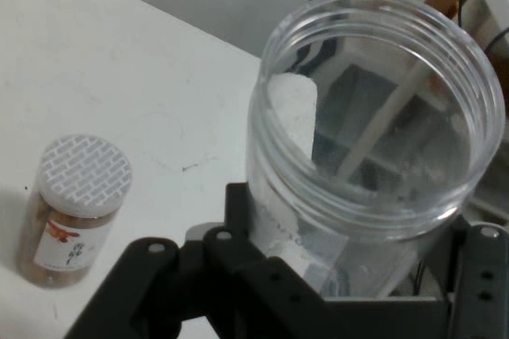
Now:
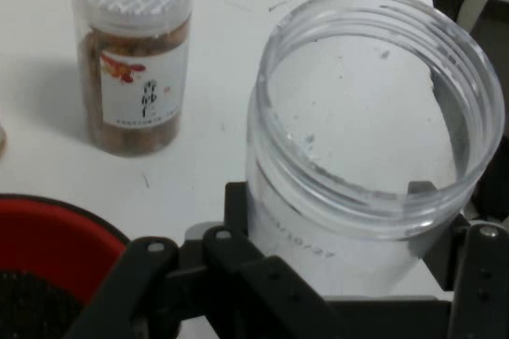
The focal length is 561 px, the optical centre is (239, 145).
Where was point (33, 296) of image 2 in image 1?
out of view
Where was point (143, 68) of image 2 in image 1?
[78, 235]
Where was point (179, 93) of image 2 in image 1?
[99, 248]
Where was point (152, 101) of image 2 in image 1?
[77, 255]
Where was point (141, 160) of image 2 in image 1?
[55, 292]
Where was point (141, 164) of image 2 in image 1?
[54, 295]
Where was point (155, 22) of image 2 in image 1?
[97, 210]
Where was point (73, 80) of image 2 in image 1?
[12, 210]
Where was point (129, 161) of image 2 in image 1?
[44, 291]
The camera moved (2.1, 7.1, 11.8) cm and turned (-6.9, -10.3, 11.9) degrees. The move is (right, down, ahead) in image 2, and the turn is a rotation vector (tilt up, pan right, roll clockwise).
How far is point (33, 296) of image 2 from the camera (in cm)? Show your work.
Match in image 1: out of view, so can't triangulate
Estimated depth ≈ 28.0 cm
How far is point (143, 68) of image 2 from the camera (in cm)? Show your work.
Match in image 1: (78, 235)
Lens distortion: small
With the camera's turn undone = (78, 235) rotated by (6.9, 10.3, -11.9) degrees = (198, 185)
Shift in y = 185 - 68 = 117 px
Pixels from centre = 185 - 145 = 40 px
Depth = (focal length · move down - pixels from centre · move ahead) / shift = (561 · 7.1 - 40 · 11.8) / 117 = (3983.1 - 472) / 117 = 3511.1 / 117 = 30.0 cm
